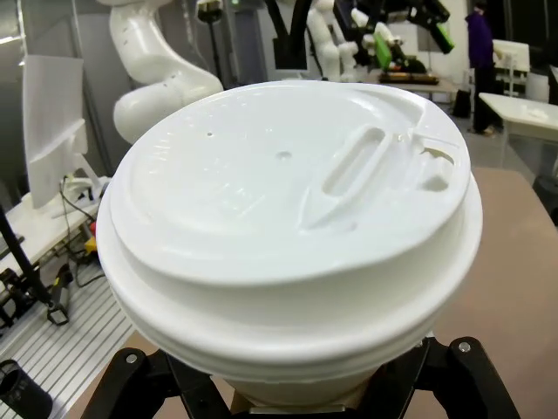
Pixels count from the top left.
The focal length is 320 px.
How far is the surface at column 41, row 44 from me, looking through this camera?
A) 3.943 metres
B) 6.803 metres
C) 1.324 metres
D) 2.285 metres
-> D) 2.285 metres
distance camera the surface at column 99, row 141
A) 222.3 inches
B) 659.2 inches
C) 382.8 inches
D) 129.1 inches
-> D) 129.1 inches
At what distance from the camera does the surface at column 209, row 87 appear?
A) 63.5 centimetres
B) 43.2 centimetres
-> A) 63.5 centimetres
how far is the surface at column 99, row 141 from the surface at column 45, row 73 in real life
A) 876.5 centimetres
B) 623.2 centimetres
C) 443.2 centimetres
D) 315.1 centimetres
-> D) 315.1 centimetres
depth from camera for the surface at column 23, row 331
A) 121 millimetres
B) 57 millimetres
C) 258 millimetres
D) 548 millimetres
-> D) 548 millimetres
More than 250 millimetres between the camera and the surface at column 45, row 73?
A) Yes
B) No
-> A) Yes
